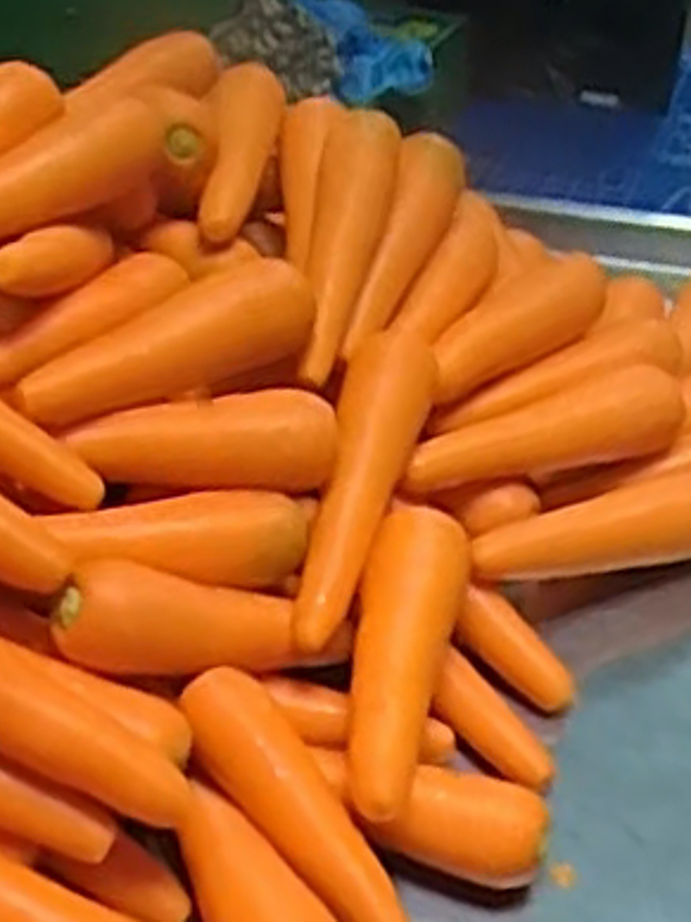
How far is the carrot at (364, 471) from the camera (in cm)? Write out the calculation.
Endpoints: (401, 329), (321, 651)
Actual size ≈ 17.4 cm
Size in pixels = √((401 − 321)² + (651 − 329)²) = 332 px
Focal length ≈ 1440 px
Depth = focal length × actual size / size in pixels = 1440 × 17.4 / 332 = 75.5 cm
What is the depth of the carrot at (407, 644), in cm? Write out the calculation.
Endpoints: (435, 508), (352, 806)
Actual size ≈ 14.8 cm
Size in pixels = √((435 − 352)² + (806 − 508)²) = 309 px
Depth = focal length × actual size / size in pixels = 1440 × 14.8 / 309 = 69.0 cm
